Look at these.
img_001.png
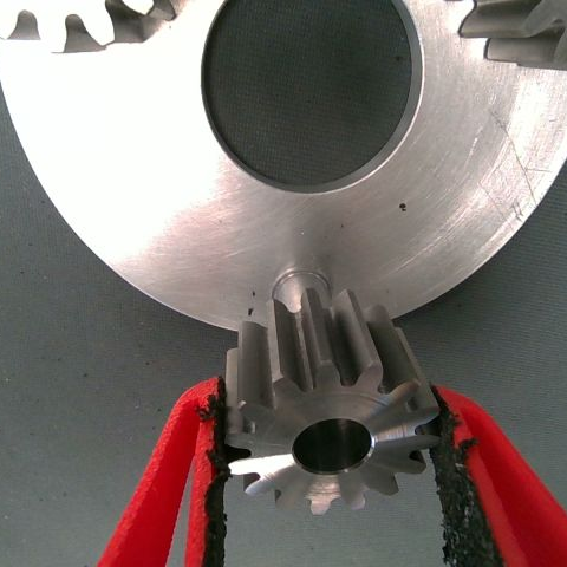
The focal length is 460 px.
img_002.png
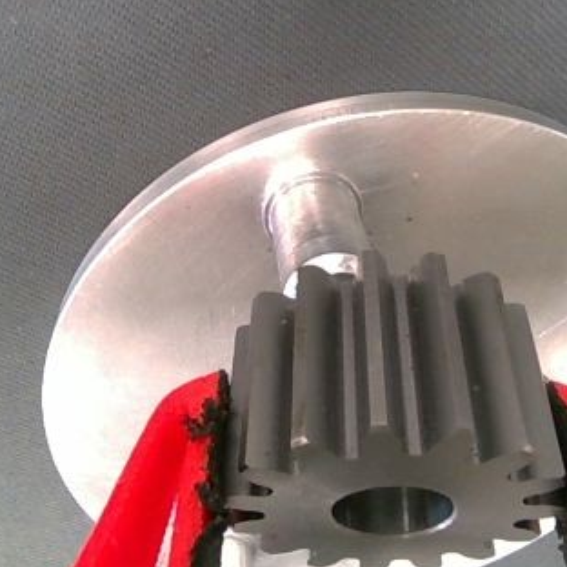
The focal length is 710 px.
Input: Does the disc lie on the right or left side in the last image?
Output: right
